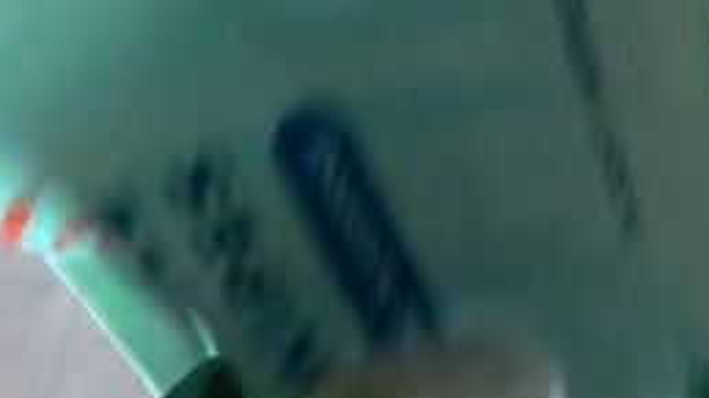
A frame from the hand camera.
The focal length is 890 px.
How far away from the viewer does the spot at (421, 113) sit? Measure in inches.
Estimated at 3.2in.
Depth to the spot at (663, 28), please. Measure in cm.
Roughly 8.0cm from the viewpoint.
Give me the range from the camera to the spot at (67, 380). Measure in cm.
I'd say 11.8cm.
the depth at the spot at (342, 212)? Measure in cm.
The spot at (342, 212) sits about 8.7cm away.
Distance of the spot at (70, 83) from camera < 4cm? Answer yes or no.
No.
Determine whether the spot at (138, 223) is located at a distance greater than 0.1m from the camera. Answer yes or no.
No.
